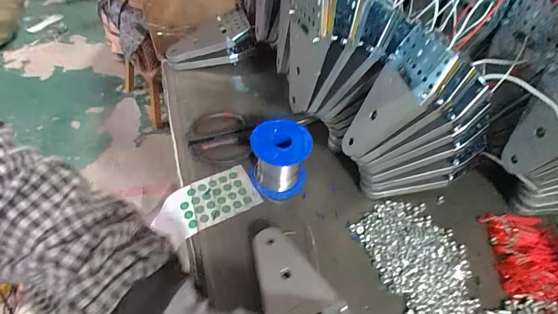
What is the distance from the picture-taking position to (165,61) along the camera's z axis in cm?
55.7

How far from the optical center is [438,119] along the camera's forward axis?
0.309 m

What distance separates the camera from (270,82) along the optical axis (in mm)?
502

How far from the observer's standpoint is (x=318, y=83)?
13.26 inches

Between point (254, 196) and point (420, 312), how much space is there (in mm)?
201

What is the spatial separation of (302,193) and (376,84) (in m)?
0.147

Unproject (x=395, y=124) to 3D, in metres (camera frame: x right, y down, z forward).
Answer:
(0.106, -0.029, 0.311)

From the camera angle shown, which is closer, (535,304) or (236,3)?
(535,304)

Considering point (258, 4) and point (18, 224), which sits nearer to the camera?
point (18, 224)

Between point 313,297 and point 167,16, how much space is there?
45.5cm

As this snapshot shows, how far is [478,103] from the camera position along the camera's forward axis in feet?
1.008

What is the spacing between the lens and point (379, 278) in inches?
13.33

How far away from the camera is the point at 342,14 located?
295mm

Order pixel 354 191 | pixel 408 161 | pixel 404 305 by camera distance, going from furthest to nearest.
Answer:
pixel 354 191 > pixel 408 161 > pixel 404 305

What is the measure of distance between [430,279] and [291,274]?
137mm

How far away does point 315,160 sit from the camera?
41.8 cm

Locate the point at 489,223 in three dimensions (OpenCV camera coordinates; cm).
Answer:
(23.9, 7.5, 38.7)

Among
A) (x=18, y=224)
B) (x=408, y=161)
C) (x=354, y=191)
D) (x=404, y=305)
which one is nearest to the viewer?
(x=18, y=224)

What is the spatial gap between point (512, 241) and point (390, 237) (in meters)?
0.137

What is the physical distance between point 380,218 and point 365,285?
76mm

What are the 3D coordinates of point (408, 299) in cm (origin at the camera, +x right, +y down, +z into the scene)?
(12.3, 13.5, 32.3)

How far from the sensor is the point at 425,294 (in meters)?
0.324
